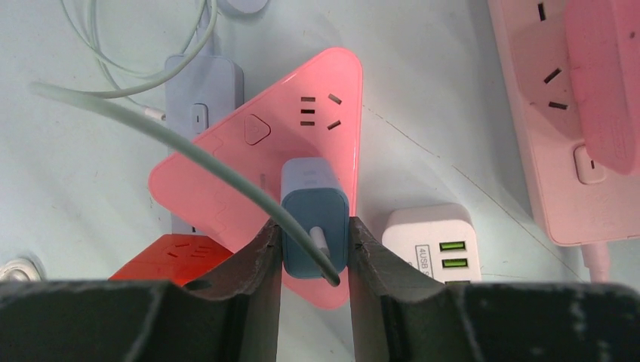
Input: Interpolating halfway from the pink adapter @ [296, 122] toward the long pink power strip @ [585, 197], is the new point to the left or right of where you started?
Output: right
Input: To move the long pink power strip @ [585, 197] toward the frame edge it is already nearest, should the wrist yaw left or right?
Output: left
